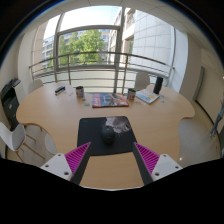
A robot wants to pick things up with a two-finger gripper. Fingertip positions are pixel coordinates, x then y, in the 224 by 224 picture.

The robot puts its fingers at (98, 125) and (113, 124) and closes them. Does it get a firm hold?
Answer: No

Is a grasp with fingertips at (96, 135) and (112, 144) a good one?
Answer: No

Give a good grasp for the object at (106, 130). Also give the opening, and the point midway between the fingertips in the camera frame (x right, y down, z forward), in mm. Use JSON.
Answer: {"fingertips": [[99, 135], [115, 134]], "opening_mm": 82, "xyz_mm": [-21, 116, 429]}

